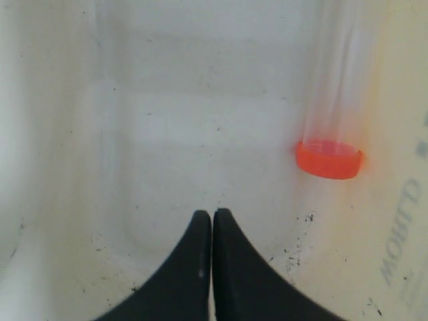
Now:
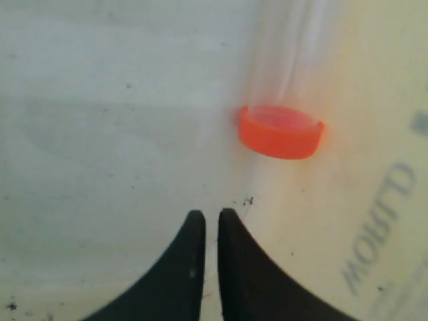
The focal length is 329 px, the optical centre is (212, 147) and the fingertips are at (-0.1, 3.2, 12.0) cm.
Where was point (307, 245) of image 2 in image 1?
[355, 251]
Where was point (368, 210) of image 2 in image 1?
[394, 217]
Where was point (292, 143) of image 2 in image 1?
[337, 166]
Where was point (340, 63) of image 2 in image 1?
[370, 107]
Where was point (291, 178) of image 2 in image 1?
[341, 197]
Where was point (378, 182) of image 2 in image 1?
[399, 195]
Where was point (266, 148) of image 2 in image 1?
[317, 171]
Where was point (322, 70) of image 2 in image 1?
[357, 112]
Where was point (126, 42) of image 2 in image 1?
[218, 101]
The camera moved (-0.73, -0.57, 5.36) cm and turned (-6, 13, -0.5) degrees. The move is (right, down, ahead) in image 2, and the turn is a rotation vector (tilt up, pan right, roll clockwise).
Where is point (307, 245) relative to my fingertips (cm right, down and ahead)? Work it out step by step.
Same point in image 1: (355, 251)
Lens distortion: small
Corrected for the turn = (355, 251) rotated by (6, -13, 0.5) degrees = (270, 209)
Parallax in x = 270 - 307 = -37 px
Pixels from centre = 270 - 212 = 58 px
Depth = (focal length · move right - pixels from centre · move ahead) / parallax = (329 · (-0.73) - 58 · 5.36) / (-37) = (-240.17 - 310.88) / (-37) = -551.05 / (-37) = 14.9 cm
Right of the camera = (x - centre x) · depth / focal length = (307 - 212) · 14.9 / 329 = 4.3 cm
Down from the camera = (y - centre y) · depth / focal length = (245 - 147) · 14.9 / 329 = 4.4 cm
From the fingertips = (right, down, depth) - fingertips = (4.3, 4.4, 14.9) - (-0.1, 3.2, 12.0) = (4.4, 1.2, 2.9) cm
Would closing now pinch that exact spot? no
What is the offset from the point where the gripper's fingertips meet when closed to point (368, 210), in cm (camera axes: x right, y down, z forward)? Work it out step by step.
Same point in image 1: (394, 217)
Lens distortion: small
Corrected for the turn = (394, 217) rotated by (6, -13, 0.5) degrees = (304, 178)
Parallax in x = 304 - 368 = -64 px
Pixels from centre = 304 - 212 = 92 px
Depth = (focal length · move right - pixels from centre · move ahead) / parallax = (329 · (-0.73) - 92 · 5.36) / (-64) = (-240.17 - 493.12) / (-64) = -733.29 / (-64) = 11.5 cm
Right of the camera = (x - centre x) · depth / focal length = (368 - 212) · 11.5 / 329 = 5.5 cm
Down from the camera = (y - centre y) · depth / focal length = (210 - 147) · 11.5 / 329 = 2.2 cm
From the fingertips = (right, down, depth) - fingertips = (5.5, 2.2, 11.5) - (-0.1, 3.2, 12.0) = (5.6, -1.0, -0.5) cm
Would closing now pinch that exact spot? no
